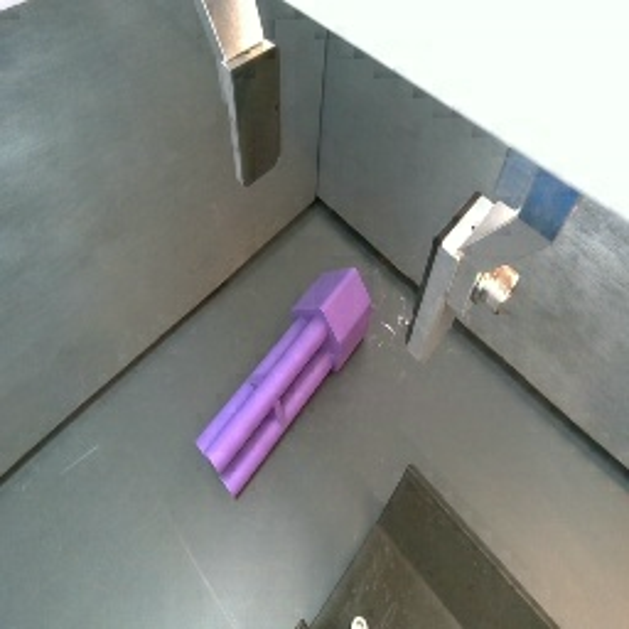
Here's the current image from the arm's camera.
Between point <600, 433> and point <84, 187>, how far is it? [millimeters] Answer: Close to 416 millimeters.
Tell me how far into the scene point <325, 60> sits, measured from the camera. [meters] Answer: Point <325, 60> sits about 0.404 meters away.
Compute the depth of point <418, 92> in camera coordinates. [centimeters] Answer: 35.3 centimeters from the camera.
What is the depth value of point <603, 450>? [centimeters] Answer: The depth is 29.1 centimeters.
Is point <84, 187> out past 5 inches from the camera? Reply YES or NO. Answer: YES
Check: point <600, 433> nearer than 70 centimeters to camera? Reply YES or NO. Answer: YES
